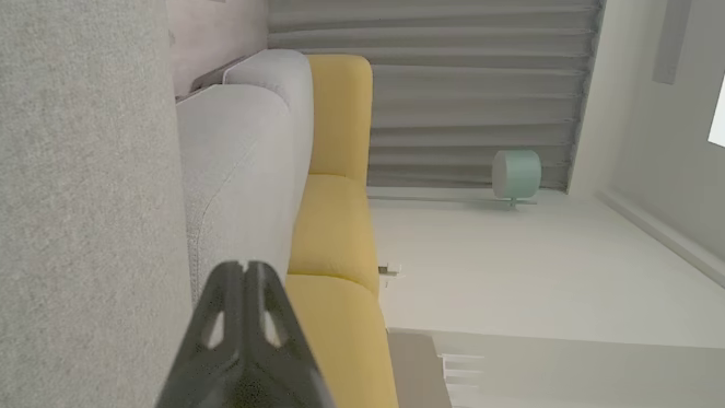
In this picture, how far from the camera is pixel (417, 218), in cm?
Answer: It's 331.2 cm away.
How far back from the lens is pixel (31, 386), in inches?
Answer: Roughly 6.4 in.
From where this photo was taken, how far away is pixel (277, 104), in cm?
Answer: Estimated at 144.7 cm.
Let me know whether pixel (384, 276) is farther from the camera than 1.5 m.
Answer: yes
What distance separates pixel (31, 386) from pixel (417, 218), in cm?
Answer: The distance is about 317.7 cm.
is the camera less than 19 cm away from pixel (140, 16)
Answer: no
